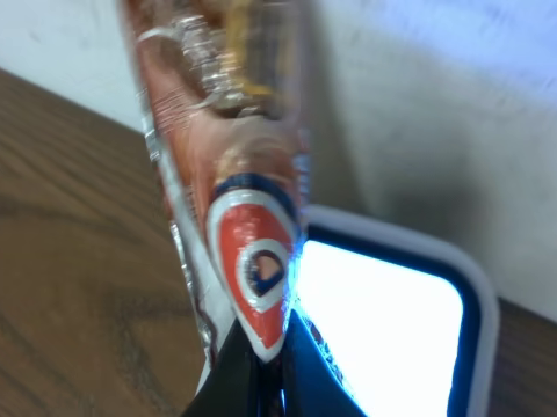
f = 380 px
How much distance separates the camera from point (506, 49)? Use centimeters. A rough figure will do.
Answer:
Point (506, 49) sits 12 cm from the camera.
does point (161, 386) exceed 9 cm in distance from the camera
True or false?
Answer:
true
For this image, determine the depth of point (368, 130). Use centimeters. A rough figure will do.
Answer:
From the lens, point (368, 130) is about 16 cm away.
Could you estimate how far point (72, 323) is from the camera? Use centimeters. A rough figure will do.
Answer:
Point (72, 323) appears at a camera distance of 18 cm.
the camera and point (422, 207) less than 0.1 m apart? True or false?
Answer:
false
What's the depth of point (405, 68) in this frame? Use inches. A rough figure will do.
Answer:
The camera is separated from point (405, 68) by 5 in.
